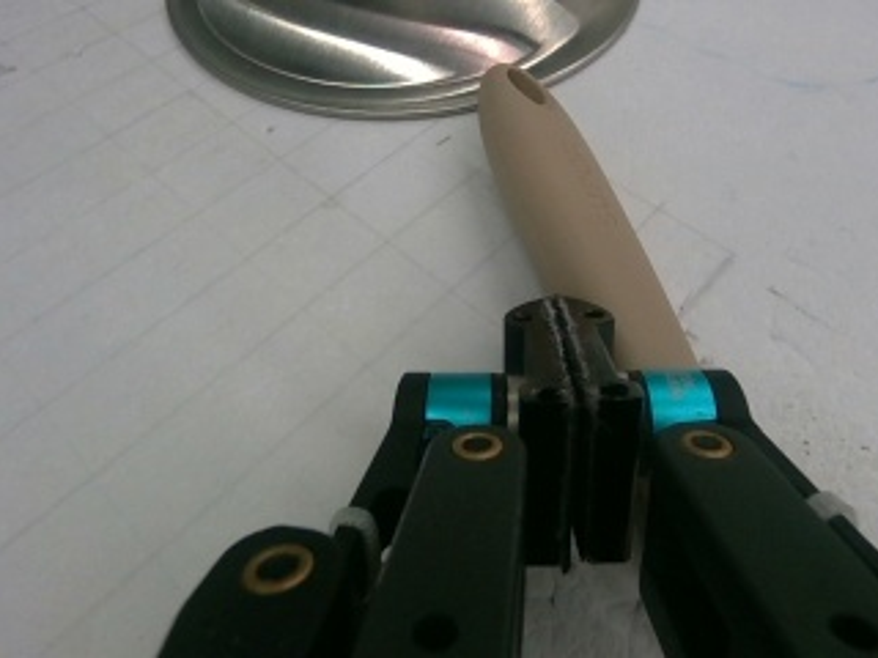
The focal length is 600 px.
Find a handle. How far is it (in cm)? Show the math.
Pixel: (566, 212)
Opposite edges: (528, 250), (618, 204)
Apparent size = sqrt((618 - 528)^2 + (250 - 204)^2) = 101 px
Physical size: about 1.7 cm
Depth = focal length * physical size / apparent size = 600 * 1.7 / 101 = 10.1 cm
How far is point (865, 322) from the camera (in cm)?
11.9
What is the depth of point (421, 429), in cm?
7.5
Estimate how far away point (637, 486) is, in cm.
7.4
